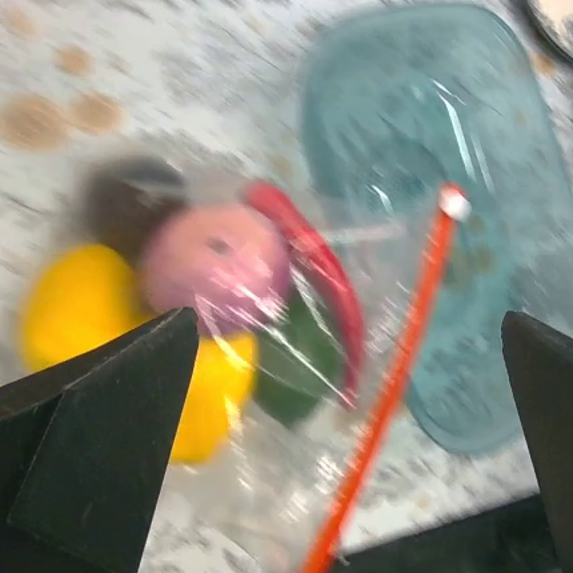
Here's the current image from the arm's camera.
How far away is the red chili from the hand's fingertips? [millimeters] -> 188 mm
